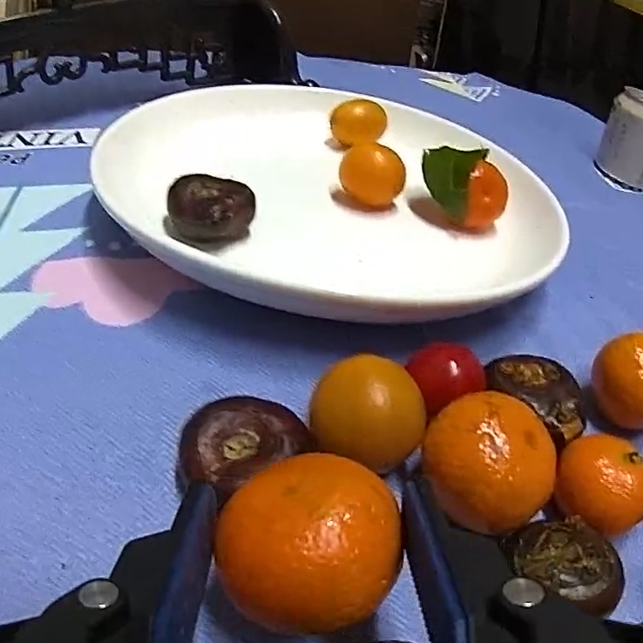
### In this image, is the dark chestnut located at (206,210) narrower than 8 cm?
Yes.

### From this vantage point, how far off is the dark chestnut-like fruit located at (231,438) (centimetres)? Just the number.
15.4

### As seen in the photo, which lies farther from the camera: the red tomato located at (443,371) or the white plate located at (318,257)?
white plate

